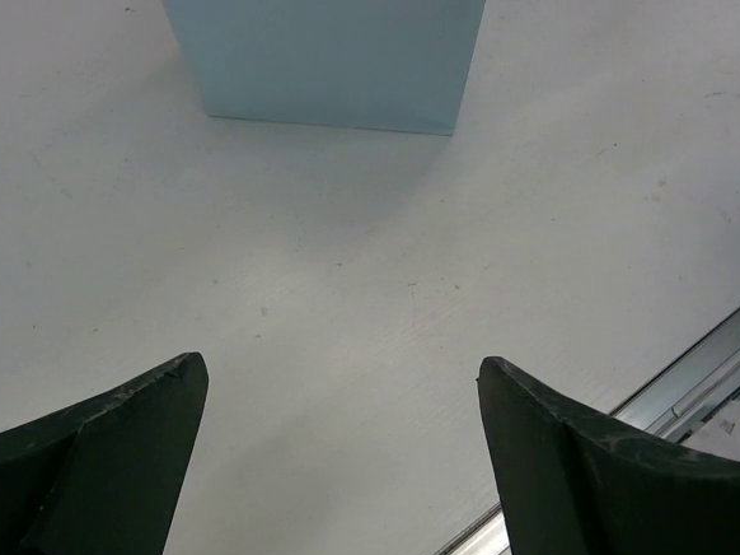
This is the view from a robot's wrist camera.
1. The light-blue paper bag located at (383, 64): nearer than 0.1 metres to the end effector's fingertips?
no
